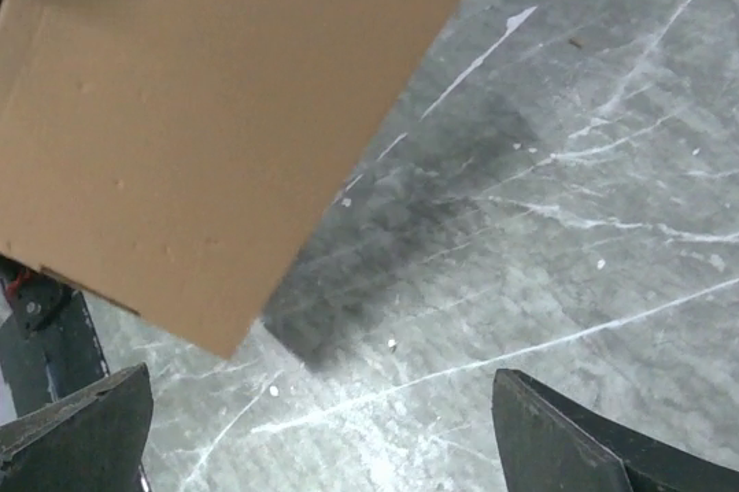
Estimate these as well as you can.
the box seen at (170, 106) lateral offset from jaws: Left 0.084 m
TCP advance needed to reach the box seen at (170, 106): 0.191 m
